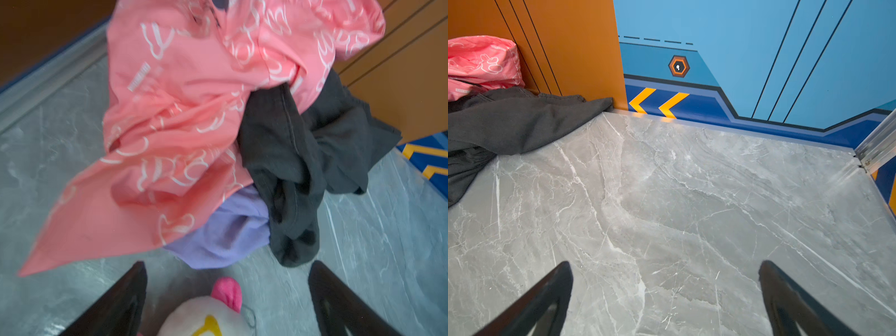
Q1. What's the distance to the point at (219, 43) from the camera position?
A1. Around 16.5 cm.

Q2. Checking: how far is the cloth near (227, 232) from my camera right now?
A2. Around 22.3 cm.

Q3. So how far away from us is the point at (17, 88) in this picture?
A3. Around 25.3 cm.

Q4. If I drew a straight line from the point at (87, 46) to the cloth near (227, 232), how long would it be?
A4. Around 30.3 cm.

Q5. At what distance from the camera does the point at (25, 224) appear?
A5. Around 20.0 cm.

